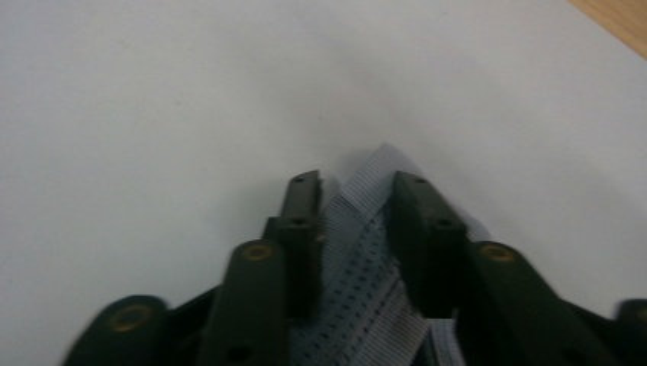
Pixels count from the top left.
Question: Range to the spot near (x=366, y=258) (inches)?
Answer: 3.6 inches

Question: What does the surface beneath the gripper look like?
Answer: It is a plain, pale white or grey surface, with a strip of wood colour at the top right corner.

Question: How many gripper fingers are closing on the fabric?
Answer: Two fingers

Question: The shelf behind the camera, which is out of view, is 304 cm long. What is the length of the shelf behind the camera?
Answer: The shelf is 304 cm long.

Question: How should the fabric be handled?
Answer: Grip it gently but firmly between the fingers and move it slowly so that it doesn't slip or snag.

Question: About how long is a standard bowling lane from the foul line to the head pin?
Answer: About 18 metres (60 feet)

